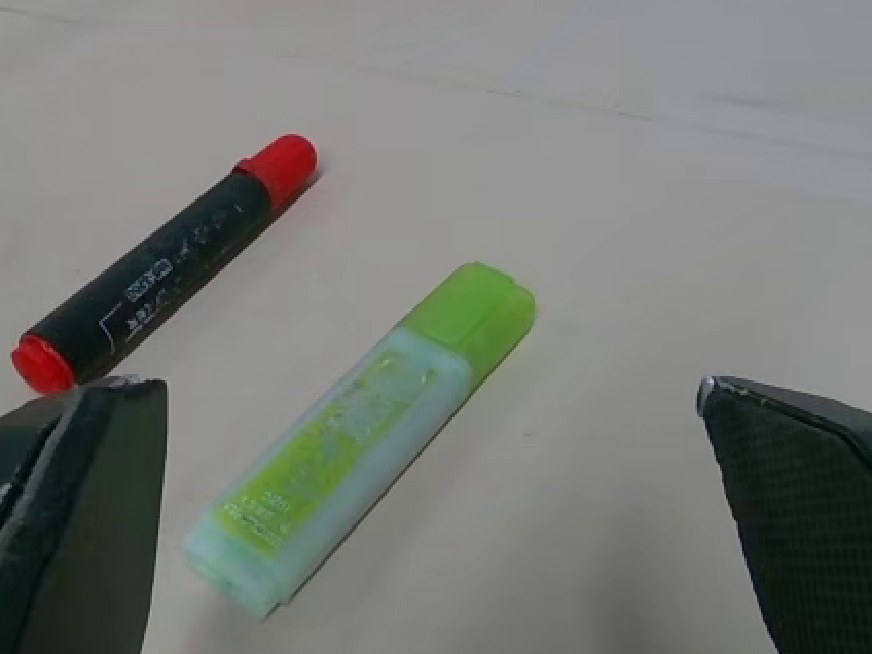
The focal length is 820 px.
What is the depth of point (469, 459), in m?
0.173
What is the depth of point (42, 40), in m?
0.334
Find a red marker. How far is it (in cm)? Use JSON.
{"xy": [97, 328], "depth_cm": 18.5}
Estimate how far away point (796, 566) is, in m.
0.081
